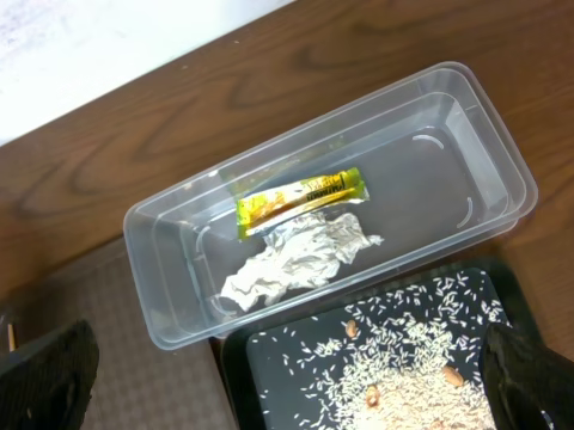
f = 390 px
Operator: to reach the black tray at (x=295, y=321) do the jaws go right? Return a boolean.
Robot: true
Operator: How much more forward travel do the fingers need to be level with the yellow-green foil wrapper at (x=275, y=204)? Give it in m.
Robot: That'd be 0.290 m.
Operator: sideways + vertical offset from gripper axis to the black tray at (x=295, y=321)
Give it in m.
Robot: It's 0.011 m to the right and 0.193 m down in the gripper's frame.
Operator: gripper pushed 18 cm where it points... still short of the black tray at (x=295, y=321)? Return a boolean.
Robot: true
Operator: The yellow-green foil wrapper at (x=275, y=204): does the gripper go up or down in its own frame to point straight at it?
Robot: Go down.
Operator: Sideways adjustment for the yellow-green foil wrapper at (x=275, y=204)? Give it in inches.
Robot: Should be 0.4 in to the left.
